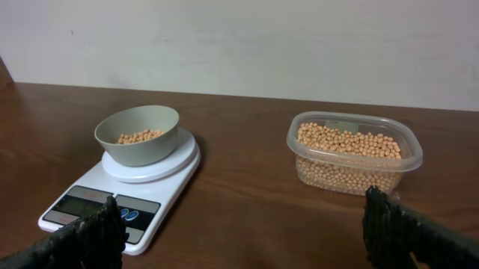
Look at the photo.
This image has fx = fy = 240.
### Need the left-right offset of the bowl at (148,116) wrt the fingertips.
For the bowl at (148,116): 6.0 in left.

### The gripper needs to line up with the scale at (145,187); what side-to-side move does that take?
5.0 in left, more or less.

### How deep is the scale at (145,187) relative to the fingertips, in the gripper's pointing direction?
Around 7.7 in forward.

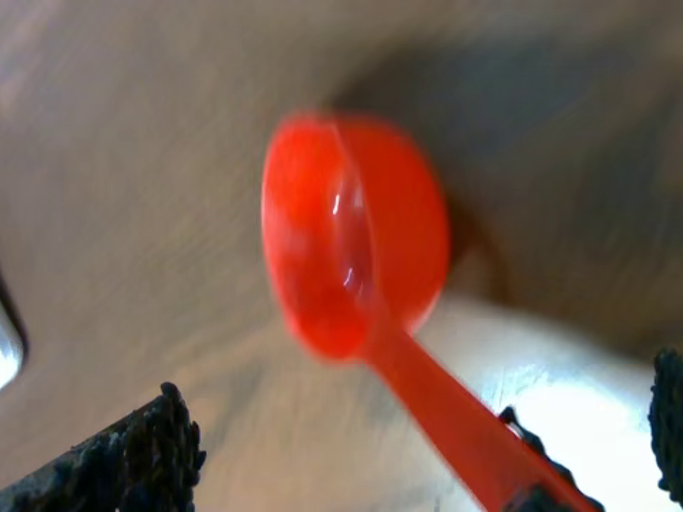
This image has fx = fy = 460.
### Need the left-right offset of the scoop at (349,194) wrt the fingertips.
For the scoop at (349,194): 0.7 in left.

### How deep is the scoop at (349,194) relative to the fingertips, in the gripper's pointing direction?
Around 2.4 in forward.

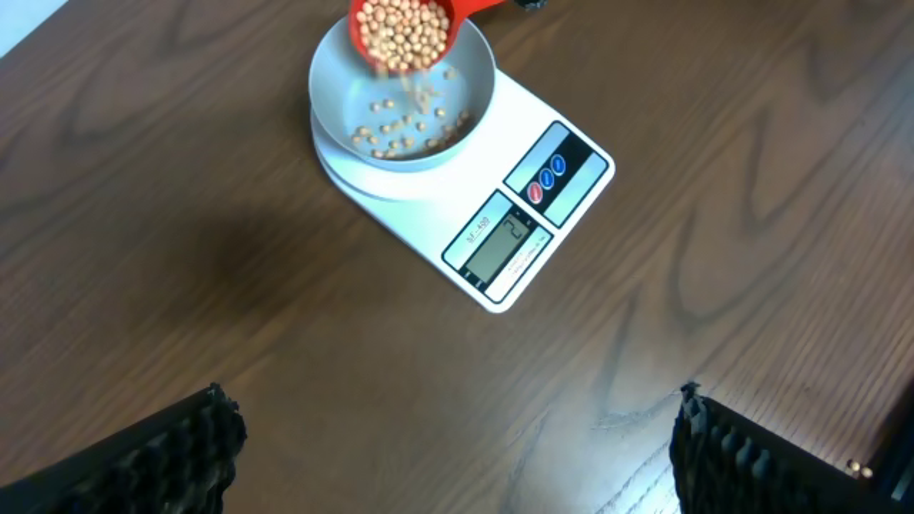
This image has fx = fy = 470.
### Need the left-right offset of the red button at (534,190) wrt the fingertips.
For the red button at (534,190): 2.2 in right.

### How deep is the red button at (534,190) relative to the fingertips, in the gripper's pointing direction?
Around 10.4 in forward.

